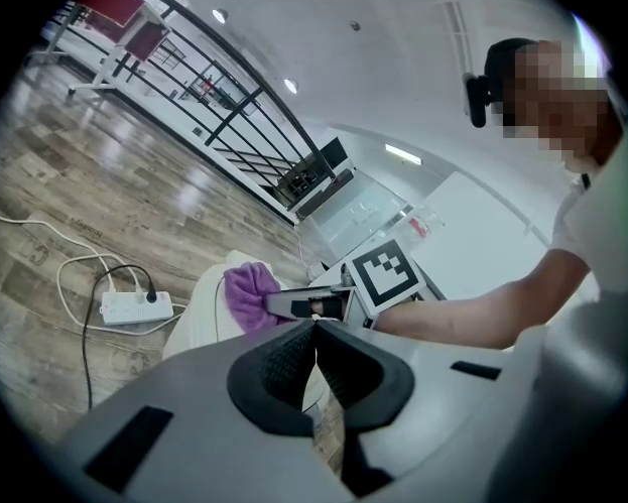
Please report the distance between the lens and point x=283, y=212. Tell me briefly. Somewhere near 2.251 m.
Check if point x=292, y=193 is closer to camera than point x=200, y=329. no
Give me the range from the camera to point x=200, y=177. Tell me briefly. Maybe 1.014 m.
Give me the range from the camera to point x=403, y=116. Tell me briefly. About 1.891 m from the camera.
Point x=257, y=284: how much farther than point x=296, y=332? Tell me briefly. Point x=257, y=284 is 0.122 m farther back.
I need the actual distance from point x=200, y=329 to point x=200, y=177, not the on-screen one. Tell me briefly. Roughly 1.377 m.
